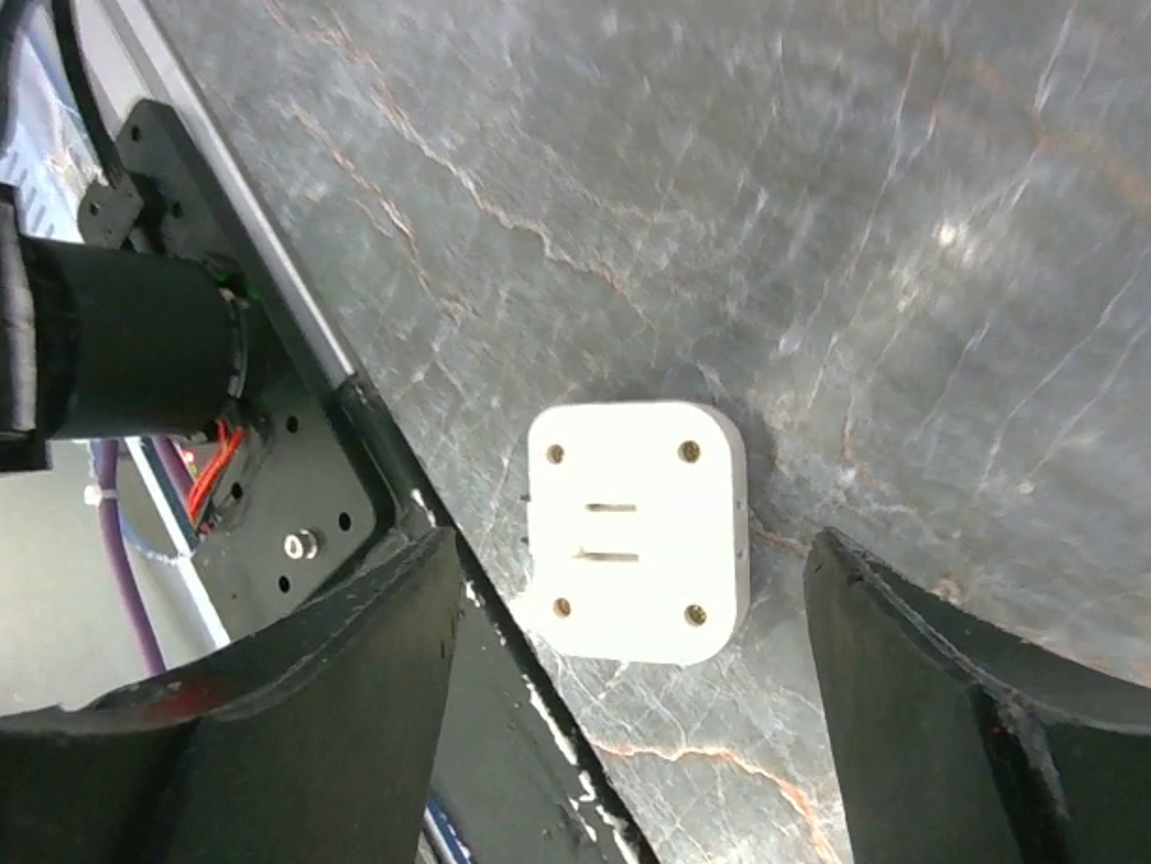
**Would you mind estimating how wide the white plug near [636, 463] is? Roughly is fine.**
Roughly 6 centimeters.

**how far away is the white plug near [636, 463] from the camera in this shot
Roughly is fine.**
Roughly 20 centimeters.

